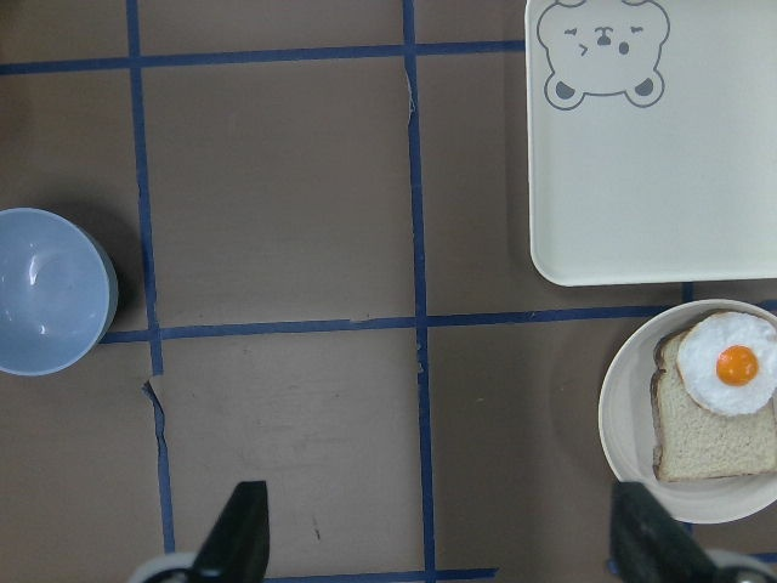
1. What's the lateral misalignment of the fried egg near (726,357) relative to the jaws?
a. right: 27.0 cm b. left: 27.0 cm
a
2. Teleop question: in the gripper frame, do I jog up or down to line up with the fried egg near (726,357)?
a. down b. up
a
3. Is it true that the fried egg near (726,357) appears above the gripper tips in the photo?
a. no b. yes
b
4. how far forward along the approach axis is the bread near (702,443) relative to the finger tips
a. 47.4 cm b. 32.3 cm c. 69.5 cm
b
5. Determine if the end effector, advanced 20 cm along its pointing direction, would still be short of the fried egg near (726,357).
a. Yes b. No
a
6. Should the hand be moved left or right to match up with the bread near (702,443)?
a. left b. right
b
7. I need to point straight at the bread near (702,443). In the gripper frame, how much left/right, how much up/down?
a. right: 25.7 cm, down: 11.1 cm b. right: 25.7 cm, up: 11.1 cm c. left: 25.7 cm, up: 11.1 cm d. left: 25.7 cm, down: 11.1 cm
a
